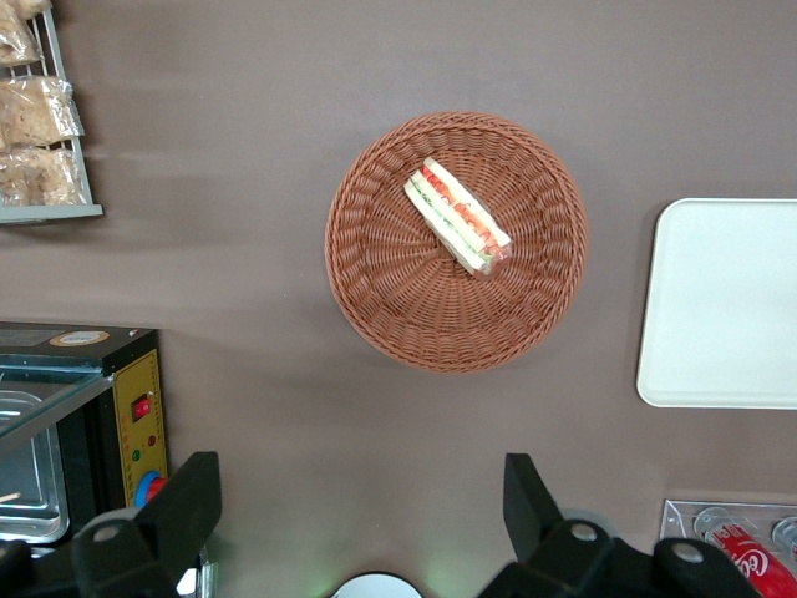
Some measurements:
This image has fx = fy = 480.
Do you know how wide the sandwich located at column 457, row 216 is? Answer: 5.3 cm
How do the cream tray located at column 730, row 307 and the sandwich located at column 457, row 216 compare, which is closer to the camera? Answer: The sandwich
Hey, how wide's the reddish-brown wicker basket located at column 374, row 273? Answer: 29.2 cm
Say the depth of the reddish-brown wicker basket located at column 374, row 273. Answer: 59.5 cm
